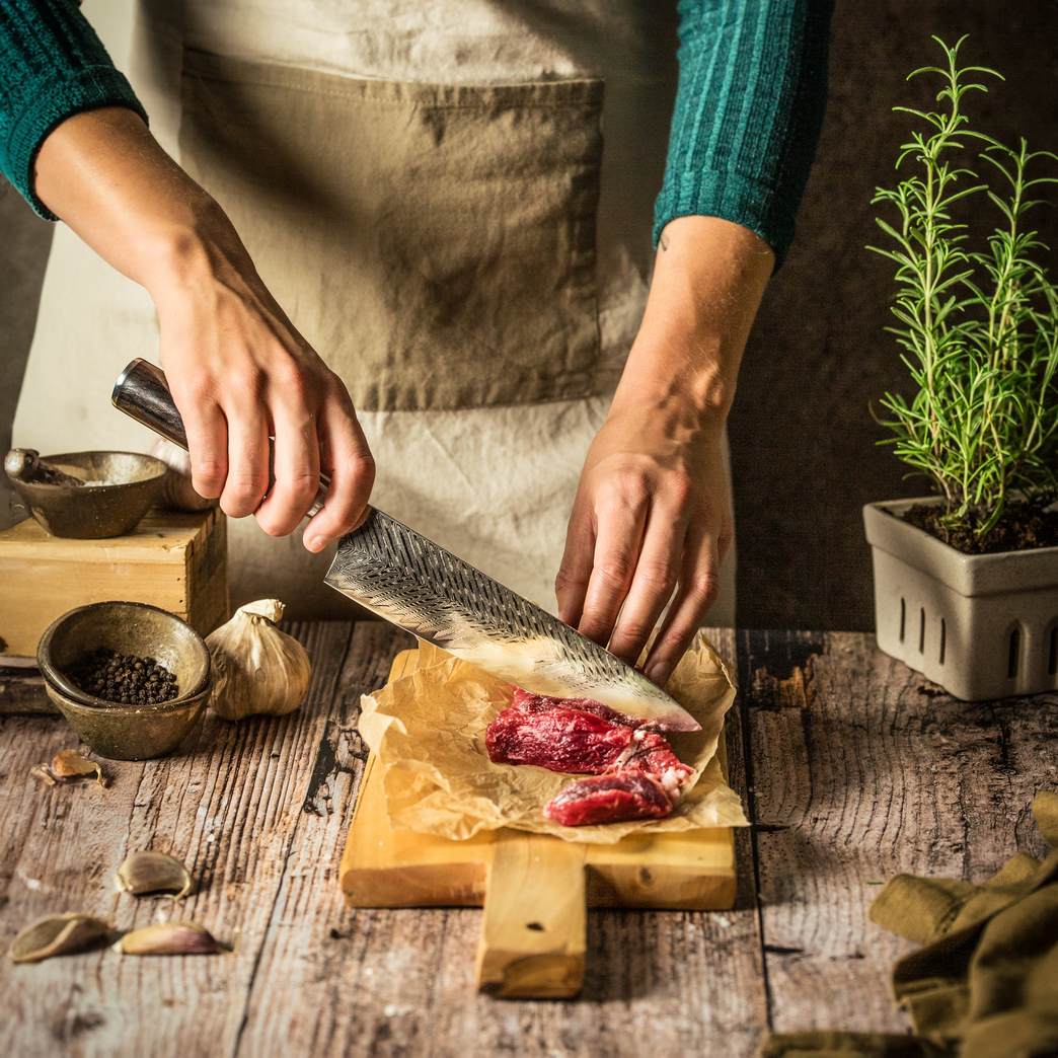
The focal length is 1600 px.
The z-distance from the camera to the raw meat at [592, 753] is 78.2 cm.
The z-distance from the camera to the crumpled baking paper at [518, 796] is 76.0 cm.
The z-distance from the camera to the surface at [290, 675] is 84.5 cm.
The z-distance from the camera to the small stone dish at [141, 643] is 82.8 cm.
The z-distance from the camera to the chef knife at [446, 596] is 79.3 cm.
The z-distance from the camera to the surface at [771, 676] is 91.8 cm.
